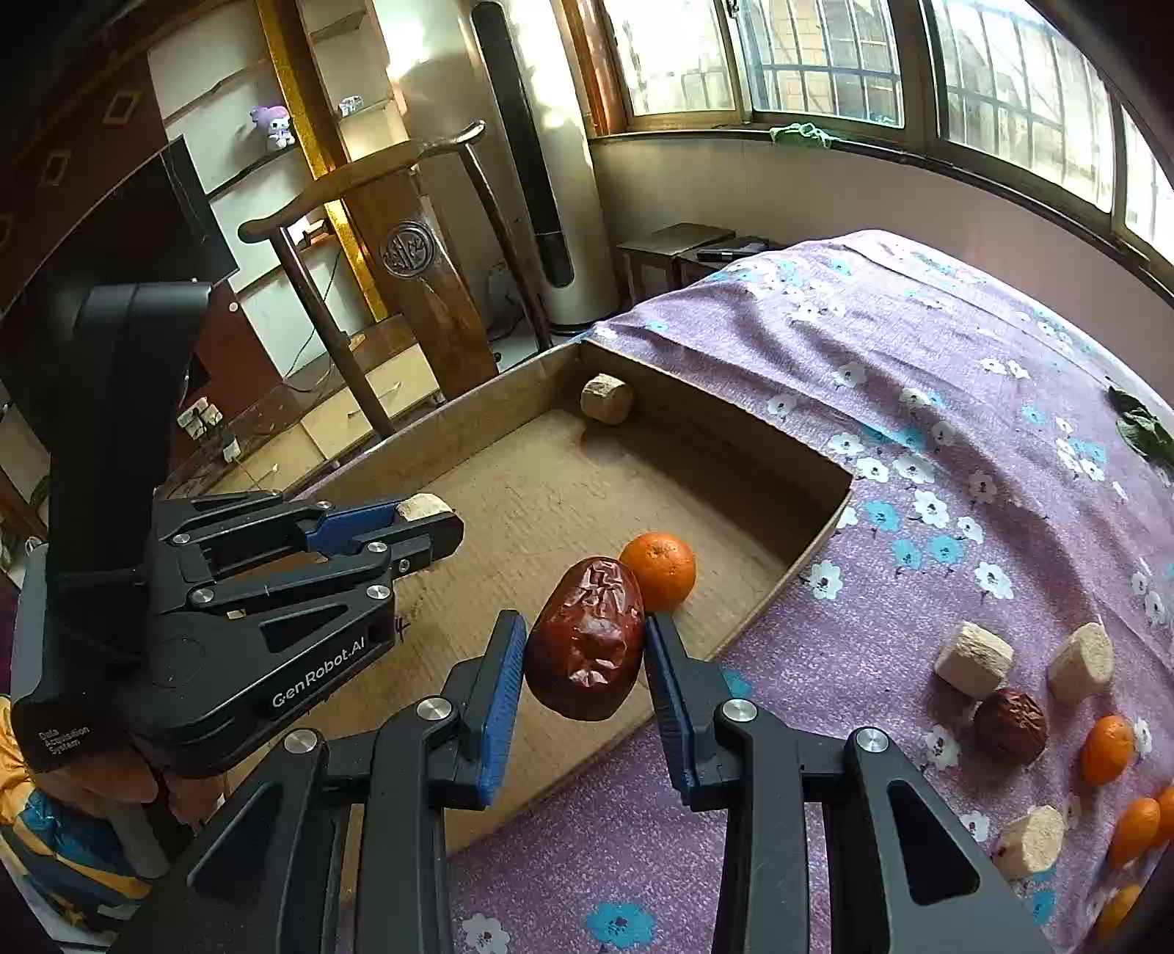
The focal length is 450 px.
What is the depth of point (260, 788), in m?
0.05
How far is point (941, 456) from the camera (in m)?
0.21
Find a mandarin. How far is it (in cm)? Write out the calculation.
Location: (662, 561)
Endpoints: (644, 534), (680, 603)
Size in pixels = √((680 - 644)² + (603 - 534)²) = 78 px
True size ≈ 3.3 cm
Depth = focal length · true size / size in pixels = 450 · 3.3 / 78 = 19.0 cm
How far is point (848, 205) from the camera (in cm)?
91.5
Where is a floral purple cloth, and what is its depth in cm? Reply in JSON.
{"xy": [910, 323], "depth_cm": 31.2}
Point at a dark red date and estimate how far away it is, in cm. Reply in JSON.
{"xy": [585, 647], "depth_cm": 10.9}
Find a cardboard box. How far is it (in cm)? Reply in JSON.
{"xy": [548, 488], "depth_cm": 25.5}
